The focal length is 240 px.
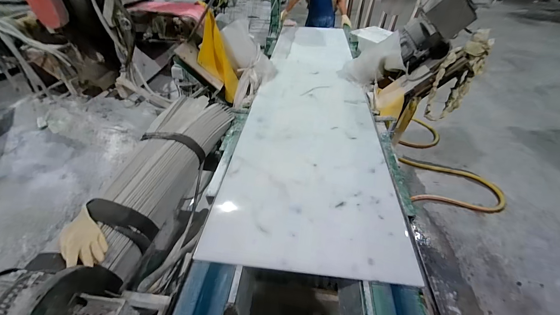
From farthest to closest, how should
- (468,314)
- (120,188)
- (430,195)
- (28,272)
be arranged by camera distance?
(430,195)
(468,314)
(120,188)
(28,272)

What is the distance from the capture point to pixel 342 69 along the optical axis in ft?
5.23

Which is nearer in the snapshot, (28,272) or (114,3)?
(28,272)

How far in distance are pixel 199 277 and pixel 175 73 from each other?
1.88 meters

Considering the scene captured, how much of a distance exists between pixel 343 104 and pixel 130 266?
1.15 m

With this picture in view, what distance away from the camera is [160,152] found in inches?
39.76

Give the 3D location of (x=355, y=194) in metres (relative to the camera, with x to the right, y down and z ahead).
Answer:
(0.260, 0.127, 0.832)

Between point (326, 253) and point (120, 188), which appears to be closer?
point (326, 253)

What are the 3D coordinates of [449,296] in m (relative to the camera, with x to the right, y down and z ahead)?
(0.910, 0.743, 1.292)

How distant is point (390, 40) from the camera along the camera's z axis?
1.30 meters

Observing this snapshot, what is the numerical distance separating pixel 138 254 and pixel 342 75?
4.679ft

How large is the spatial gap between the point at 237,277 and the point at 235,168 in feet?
1.30

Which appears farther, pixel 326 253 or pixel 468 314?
pixel 468 314

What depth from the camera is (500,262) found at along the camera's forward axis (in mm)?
1437

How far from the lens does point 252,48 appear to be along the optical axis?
55.62 inches

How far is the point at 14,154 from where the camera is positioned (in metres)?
1.94

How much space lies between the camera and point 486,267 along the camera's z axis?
4.550 ft

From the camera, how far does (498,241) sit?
152.5 cm

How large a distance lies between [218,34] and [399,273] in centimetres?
135.3

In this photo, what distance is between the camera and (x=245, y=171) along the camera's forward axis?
896 mm

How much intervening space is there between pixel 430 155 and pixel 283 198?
184.4 cm

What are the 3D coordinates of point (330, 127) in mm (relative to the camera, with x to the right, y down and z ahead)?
(236, -140, 1123)

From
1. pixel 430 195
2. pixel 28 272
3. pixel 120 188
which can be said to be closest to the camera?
pixel 28 272
